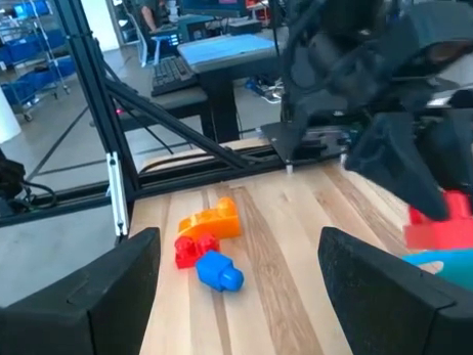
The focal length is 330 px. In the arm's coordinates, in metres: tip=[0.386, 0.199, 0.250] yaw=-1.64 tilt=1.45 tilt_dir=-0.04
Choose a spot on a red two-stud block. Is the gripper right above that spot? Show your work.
Red two-stud block: at (190, 250)
Spot straight below the gripper: below the image
Error right in the image ≈ -0.089 m
Error up in the image ≈ 0.275 m
Image right, in the arm's axes = (cos(yaw), sin(yaw)) = (cos(-1.64), sin(-1.64)) = (-0.069, -0.998)
Image up, in the arm's axes = (-sin(yaw), cos(yaw)) = (0.998, -0.069)
Move = error right * image right + error up * image up = -0.089 * (-0.069, -0.998) + 0.275 * (0.998, -0.069) = (0.281, 0.070) m
Goal = tip + move = (0.386, 0.199) + (0.281, 0.070) = (0.667, 0.269) m
Length of the move = sqrt(0.281^2 + 0.070^2) = 0.290 m
Lined up (within 0.02 m)? 0.290 >= 0.02, so no
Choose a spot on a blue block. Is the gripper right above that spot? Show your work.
Blue block: at (218, 272)
Spot straight below the gripper: below the image
Error right in the image ≈ -0.053 m
Error up in the image ≈ 0.224 m
Image right, in the arm's axes = (cos(yaw), sin(yaw)) = (cos(-1.64), sin(-1.64)) = (-0.069, -0.998)
Image up, in the arm's axes = (-sin(yaw), cos(yaw)) = (0.998, -0.069)
Move = error right * image right + error up * image up = -0.053 * (-0.069, -0.998) + 0.224 * (0.998, -0.069) = (0.227, 0.037) m
Goal = tip + move = (0.386, 0.199) + (0.227, 0.037) = (0.613, 0.236) m
Length of the move = sqrt(0.227^2 + 0.037^2) = 0.230 m
Lined up (within 0.02 m)? 0.230 >= 0.02, so no
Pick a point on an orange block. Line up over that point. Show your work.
Orange block: at (216, 221)
Spot straight below the gripper: below the image
Error right in the image ≈ -0.050 m
Error up in the image ≈ 0.321 m
Image right, in the arm's axes = (cos(yaw), sin(yaw)) = (cos(-1.64), sin(-1.64)) = (-0.069, -0.998)
Image up, in the arm's axes = (-sin(yaw), cos(yaw)) = (0.998, -0.069)
Move = error right * image right + error up * image up = -0.050 * (-0.069, -0.998) + 0.321 * (0.998, -0.069) = (0.324, 0.028) m
Goal = tip + move = (0.386, 0.199) + (0.324, 0.028) = (0.710, 0.227) m
Length of the move = sqrt(0.324^2 + 0.028^2) = 0.325 m
Lined up already (within 0.02 m)? 0.325 >= 0.02, so no
